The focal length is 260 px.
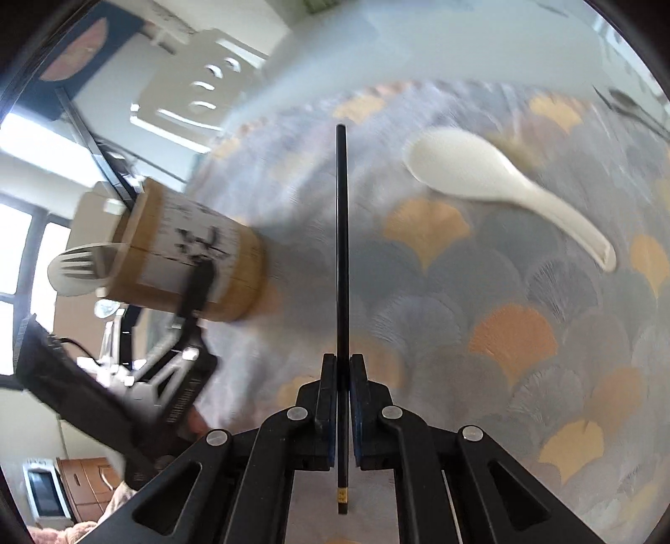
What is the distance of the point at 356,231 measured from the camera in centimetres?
19.9

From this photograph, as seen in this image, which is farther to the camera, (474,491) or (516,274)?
(516,274)

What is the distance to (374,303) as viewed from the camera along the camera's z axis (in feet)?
0.600

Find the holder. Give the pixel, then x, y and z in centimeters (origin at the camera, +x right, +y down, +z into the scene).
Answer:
(185, 227), at (-11.7, -5.3, 16.9)

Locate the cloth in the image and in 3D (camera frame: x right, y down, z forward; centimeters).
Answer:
(503,293), at (11.0, -0.2, 14.6)

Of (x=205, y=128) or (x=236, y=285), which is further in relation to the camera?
(x=205, y=128)

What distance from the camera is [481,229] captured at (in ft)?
0.518

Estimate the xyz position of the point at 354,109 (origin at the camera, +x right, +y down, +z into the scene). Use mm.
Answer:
(18, -200, 224)

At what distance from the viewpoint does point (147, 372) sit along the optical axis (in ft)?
0.438

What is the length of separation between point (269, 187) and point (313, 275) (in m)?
0.120

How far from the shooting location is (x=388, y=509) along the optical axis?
14.5 centimetres

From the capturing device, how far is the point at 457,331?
0.155 m

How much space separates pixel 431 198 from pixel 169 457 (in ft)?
0.914

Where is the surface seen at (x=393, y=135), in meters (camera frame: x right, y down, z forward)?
(0.051, -0.146, 0.198)

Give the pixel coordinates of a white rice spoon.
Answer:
(482, 172)

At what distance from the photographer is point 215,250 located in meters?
0.193

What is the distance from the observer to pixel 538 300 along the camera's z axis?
5.27 inches

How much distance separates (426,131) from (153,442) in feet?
1.074

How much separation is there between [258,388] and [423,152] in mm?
250

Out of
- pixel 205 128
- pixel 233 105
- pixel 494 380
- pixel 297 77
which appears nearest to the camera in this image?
pixel 494 380
